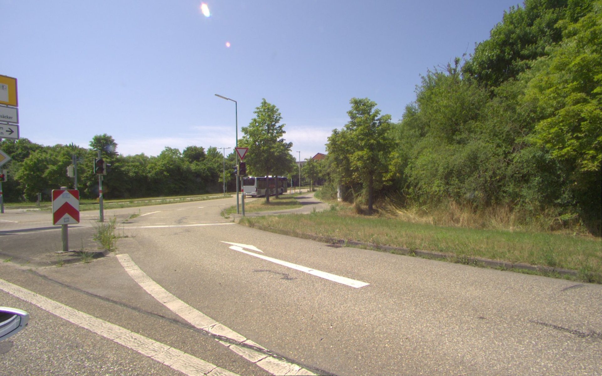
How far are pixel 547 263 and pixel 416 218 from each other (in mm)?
8820

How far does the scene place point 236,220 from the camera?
1542 centimetres

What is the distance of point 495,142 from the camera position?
1380 cm

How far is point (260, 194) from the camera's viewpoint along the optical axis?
146ft

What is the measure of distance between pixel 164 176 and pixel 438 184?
2371 inches

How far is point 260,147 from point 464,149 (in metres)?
18.5

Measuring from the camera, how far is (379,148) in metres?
17.6

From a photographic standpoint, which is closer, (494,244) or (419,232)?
(494,244)

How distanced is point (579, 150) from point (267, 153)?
20.1 m

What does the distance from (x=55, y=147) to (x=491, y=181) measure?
6736 cm

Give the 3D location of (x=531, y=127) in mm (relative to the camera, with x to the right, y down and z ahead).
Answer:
(9101, -2543, 12179)

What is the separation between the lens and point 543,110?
39.9 ft

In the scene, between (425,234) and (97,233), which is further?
(97,233)

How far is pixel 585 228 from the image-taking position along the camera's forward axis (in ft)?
33.3

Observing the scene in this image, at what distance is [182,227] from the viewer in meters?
13.4

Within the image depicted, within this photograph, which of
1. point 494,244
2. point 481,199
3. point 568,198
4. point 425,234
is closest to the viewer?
point 494,244

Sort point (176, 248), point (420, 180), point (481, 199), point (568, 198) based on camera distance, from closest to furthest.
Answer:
point (176, 248) → point (568, 198) → point (481, 199) → point (420, 180)

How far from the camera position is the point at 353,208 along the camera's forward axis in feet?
60.0

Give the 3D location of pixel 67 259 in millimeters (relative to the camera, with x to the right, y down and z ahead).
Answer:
(-5033, 1356, 6617)

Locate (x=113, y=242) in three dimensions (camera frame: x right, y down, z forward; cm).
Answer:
(-518, 130, 846)

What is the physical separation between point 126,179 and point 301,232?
53.7 metres

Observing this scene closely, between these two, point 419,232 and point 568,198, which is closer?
point 419,232

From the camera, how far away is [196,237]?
10.4 m
